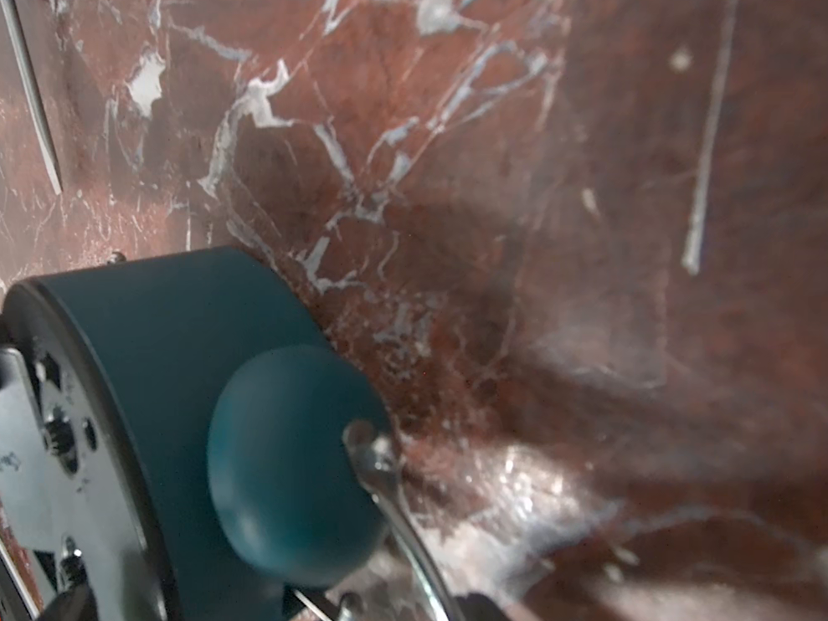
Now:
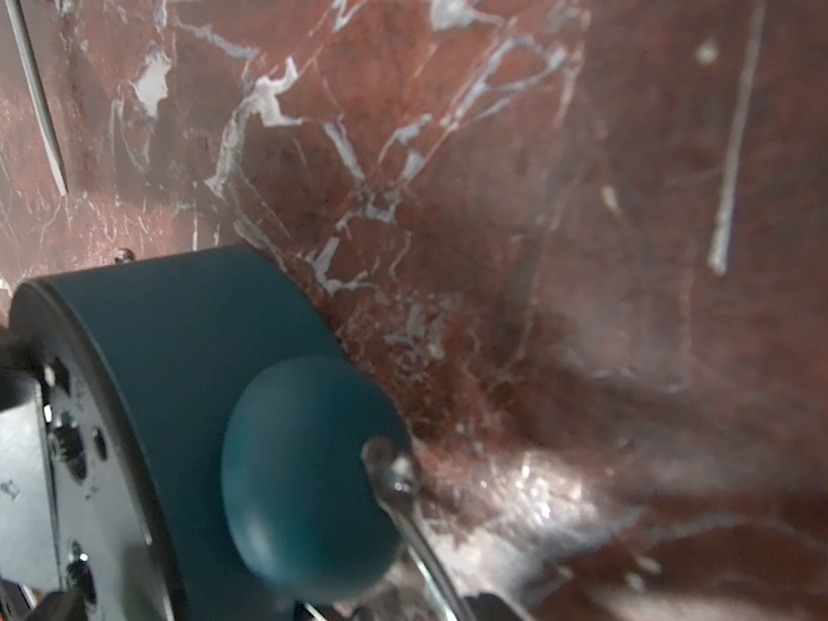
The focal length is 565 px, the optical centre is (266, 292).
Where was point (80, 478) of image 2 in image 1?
[72, 471]
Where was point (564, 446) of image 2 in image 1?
[546, 441]
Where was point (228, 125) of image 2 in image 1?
[220, 125]
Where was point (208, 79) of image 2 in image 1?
[201, 80]
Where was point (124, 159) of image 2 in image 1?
[118, 158]
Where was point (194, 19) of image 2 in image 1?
[187, 21]
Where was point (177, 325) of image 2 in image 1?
[169, 323]
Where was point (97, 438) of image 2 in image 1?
[87, 429]
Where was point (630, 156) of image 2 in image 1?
[608, 160]
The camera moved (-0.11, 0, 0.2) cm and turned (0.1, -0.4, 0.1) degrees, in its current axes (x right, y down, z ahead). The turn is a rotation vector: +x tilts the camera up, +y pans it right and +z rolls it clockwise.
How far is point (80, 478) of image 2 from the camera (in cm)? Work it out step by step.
Same point in image 1: (72, 471)
Lens distortion: small, but non-square pixels can throw off triangulation
Estimated depth ≈ 10.3 cm
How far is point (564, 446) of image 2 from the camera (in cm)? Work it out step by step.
Same point in image 1: (546, 441)
Lens distortion: small, but non-square pixels can throw off triangulation
Estimated depth ≈ 8.8 cm
